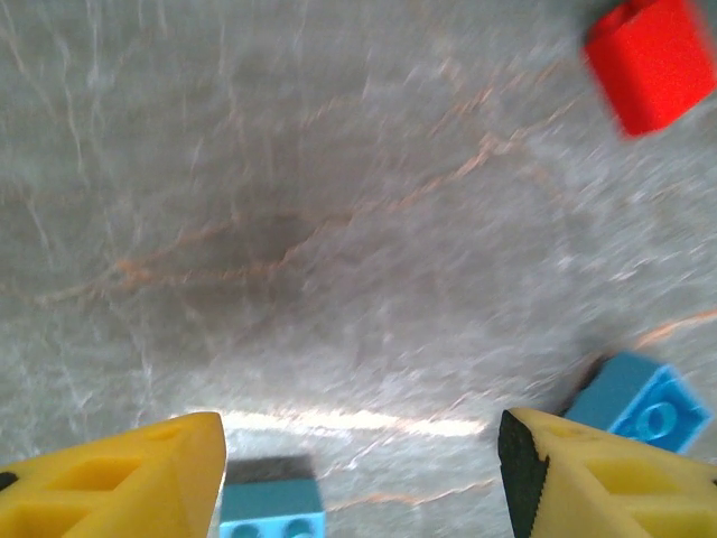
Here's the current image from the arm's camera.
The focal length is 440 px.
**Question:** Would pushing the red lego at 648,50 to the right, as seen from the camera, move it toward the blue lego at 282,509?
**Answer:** no

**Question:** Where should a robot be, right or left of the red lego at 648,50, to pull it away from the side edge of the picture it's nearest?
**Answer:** left

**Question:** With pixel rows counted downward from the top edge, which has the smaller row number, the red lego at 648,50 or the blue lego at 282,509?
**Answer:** the red lego

